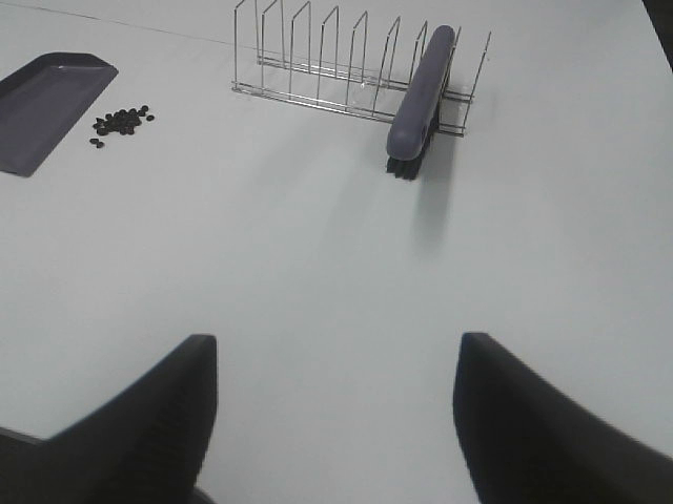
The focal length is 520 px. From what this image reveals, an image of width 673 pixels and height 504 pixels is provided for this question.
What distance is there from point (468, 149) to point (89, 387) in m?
0.455

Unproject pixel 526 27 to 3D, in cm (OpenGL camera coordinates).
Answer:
(30.2, 33.0, -84.7)

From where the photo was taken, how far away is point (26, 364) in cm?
38.9

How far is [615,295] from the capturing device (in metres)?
0.470

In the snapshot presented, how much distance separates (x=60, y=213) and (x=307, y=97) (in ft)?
1.055

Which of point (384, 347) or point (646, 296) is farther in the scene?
point (646, 296)

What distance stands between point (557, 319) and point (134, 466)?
434 millimetres

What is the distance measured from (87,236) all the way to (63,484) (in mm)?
460

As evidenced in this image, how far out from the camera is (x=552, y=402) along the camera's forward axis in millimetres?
88

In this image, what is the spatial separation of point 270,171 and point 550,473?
0.507 metres

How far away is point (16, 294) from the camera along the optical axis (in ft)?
1.417

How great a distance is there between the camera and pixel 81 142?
0.575 metres

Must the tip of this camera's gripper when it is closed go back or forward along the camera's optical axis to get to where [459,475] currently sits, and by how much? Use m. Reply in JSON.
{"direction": "forward", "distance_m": 0.233}

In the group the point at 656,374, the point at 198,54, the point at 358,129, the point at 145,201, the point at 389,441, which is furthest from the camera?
the point at 198,54

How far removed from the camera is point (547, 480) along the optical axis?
7.7 centimetres

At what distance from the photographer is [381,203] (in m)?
0.539

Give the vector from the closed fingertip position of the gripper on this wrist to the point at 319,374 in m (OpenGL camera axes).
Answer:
(-0.014, -0.075, -0.278)

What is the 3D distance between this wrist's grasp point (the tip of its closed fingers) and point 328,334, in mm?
307

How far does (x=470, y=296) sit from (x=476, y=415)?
0.365 m

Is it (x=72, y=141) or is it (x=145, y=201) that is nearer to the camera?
(x=145, y=201)

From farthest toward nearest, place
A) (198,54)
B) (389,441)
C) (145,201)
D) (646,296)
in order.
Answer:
(198,54)
(145,201)
(646,296)
(389,441)

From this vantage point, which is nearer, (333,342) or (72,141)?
(333,342)

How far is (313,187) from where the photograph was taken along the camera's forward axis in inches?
21.62

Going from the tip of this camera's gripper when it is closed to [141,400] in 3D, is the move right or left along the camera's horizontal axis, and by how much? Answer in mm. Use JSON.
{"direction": "left", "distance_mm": 32}

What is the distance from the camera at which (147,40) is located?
0.743m

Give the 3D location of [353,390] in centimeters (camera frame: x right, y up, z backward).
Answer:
(1.3, -11.6, -39.1)

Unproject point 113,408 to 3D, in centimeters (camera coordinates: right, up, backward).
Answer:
(-3.5, -2.8, -8.4)
